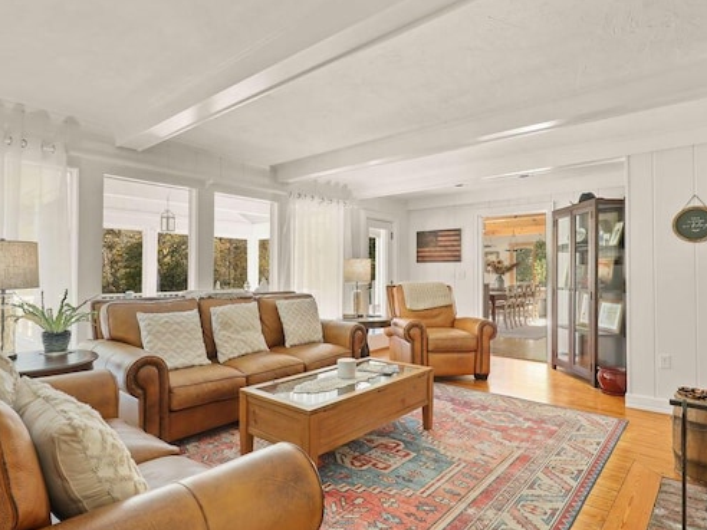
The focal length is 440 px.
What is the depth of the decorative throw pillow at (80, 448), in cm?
97.5
